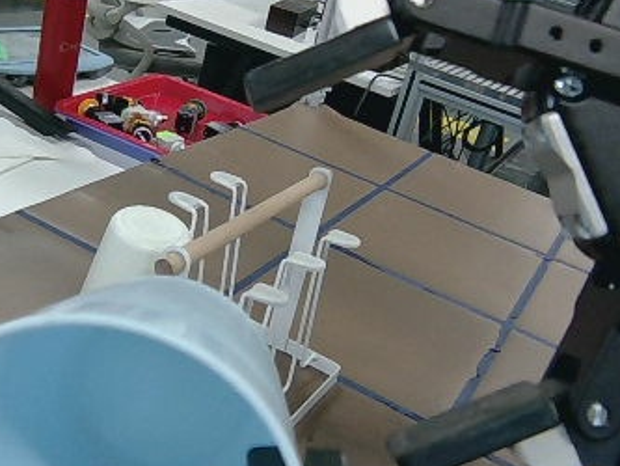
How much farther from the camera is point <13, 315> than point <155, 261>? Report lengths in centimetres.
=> 20.2 cm
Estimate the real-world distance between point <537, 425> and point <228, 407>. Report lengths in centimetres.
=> 7.3 cm
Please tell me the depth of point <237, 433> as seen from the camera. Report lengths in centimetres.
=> 21.4 cm
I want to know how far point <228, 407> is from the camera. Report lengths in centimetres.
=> 21.5 cm
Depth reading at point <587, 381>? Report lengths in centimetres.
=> 20.0 cm
